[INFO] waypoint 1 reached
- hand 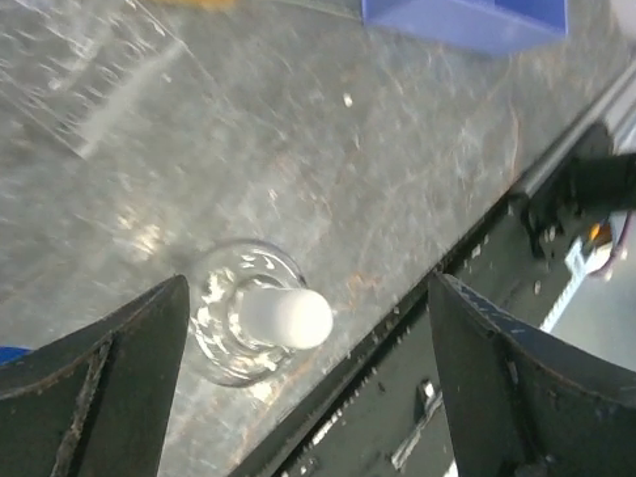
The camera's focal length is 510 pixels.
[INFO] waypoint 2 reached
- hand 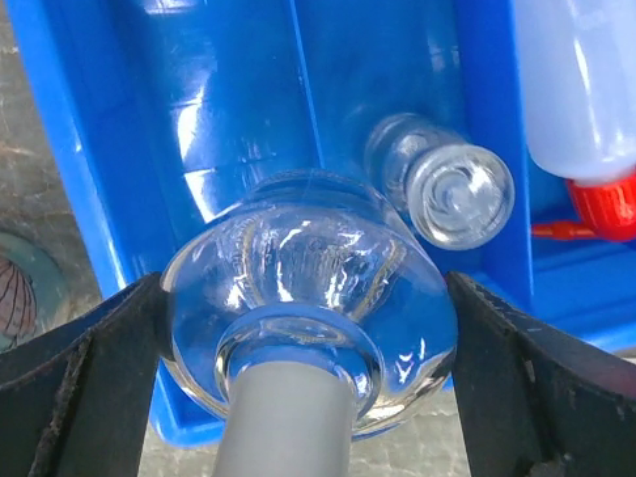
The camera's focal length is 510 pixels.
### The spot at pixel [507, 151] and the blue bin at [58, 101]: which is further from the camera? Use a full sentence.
Of the pair the spot at pixel [507, 151] and the blue bin at [58, 101], the one farther out is the spot at pixel [507, 151].

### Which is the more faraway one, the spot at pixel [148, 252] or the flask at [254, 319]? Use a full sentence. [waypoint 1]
From the camera's viewpoint, the farther of the spot at pixel [148, 252] and the flask at [254, 319] is the spot at pixel [148, 252].

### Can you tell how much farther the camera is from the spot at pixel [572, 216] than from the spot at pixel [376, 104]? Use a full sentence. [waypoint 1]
The depth of the spot at pixel [572, 216] exceeds that of the spot at pixel [376, 104] by 13.5 cm.

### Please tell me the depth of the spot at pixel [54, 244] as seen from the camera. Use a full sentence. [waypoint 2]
In camera coordinates, the spot at pixel [54, 244] has a depth of 26.8 cm.

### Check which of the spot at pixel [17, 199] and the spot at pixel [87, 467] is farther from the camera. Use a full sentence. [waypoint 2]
Of the two, the spot at pixel [17, 199] and the spot at pixel [87, 467], the farther is the spot at pixel [17, 199].

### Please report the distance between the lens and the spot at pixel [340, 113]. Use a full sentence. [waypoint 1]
The spot at pixel [340, 113] sits 37.2 cm from the camera.

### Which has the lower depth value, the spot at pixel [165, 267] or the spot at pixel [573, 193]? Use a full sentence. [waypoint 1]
Checking the spot at pixel [165, 267] against the spot at pixel [573, 193], the one with less depth is the spot at pixel [165, 267].

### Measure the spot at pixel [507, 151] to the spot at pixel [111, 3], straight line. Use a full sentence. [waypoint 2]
From the spot at pixel [507, 151] to the spot at pixel [111, 3] it is 19.3 cm.

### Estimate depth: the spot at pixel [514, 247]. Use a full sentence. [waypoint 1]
The camera is separated from the spot at pixel [514, 247] by 48.0 cm.

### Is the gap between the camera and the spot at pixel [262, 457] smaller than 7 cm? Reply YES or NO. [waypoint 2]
NO.

